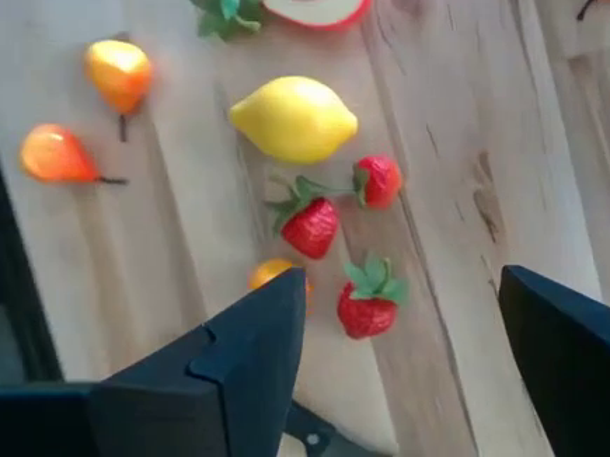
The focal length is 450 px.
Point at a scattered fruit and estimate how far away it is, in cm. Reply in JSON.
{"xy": [373, 295], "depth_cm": 23.4}
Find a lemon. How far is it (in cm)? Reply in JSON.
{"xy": [295, 119], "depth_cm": 21.3}
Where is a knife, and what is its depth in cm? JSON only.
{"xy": [300, 421], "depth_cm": 25.1}
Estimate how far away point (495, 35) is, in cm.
24.5
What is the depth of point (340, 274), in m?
0.26
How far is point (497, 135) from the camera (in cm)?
24.8
